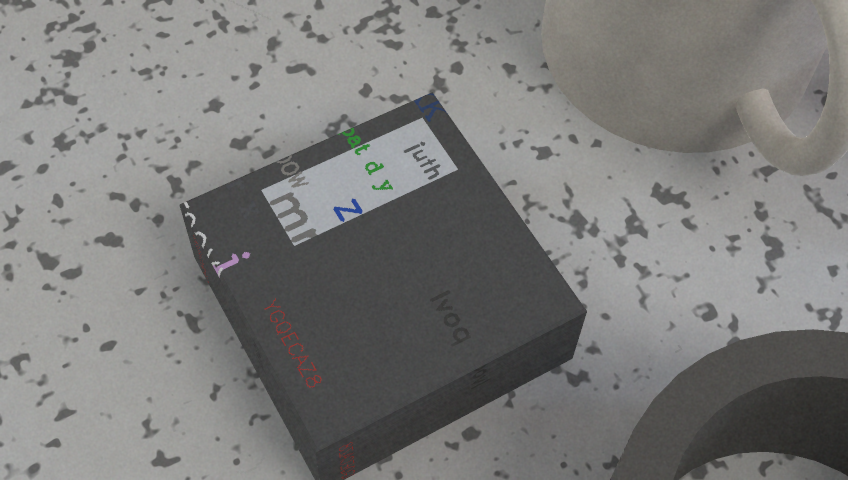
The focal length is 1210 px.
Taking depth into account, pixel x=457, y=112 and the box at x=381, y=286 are 8cm apart.
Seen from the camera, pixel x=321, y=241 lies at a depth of 31cm.
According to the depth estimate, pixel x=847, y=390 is 28cm from the camera.
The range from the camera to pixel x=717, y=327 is 33cm.
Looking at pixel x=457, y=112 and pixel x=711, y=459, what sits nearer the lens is pixel x=711, y=459.
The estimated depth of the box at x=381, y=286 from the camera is 30cm.
